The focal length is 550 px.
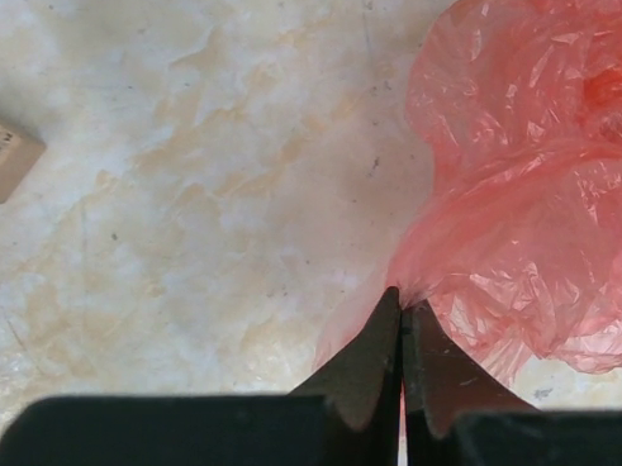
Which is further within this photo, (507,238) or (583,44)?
(583,44)

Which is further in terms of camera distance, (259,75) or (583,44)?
(259,75)

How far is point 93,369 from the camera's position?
0.831ft

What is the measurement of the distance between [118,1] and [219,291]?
0.133 meters

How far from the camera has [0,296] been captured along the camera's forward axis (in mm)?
247

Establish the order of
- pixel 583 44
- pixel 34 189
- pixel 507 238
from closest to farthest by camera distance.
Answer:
pixel 507 238
pixel 583 44
pixel 34 189

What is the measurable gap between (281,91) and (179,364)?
5.22 inches

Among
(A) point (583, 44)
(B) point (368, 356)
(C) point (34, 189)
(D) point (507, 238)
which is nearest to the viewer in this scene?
(B) point (368, 356)

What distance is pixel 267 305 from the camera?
26.3cm

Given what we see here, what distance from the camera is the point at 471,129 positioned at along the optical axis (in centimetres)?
18.0

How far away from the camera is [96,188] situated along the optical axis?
9.87 inches

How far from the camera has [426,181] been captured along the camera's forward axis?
27.3cm

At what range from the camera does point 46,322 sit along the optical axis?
25.0cm

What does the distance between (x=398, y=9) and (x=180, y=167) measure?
0.426ft

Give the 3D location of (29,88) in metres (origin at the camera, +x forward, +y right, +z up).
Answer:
(0.246, -0.114, 0.060)

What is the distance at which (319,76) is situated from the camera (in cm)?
26.3

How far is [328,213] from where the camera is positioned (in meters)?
0.266

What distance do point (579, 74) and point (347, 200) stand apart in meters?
0.124

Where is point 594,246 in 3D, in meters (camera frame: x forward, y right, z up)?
(0.154, 0.086, -0.004)

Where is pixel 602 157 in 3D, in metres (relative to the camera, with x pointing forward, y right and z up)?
(0.161, 0.092, 0.024)

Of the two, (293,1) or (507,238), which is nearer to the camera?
(507,238)
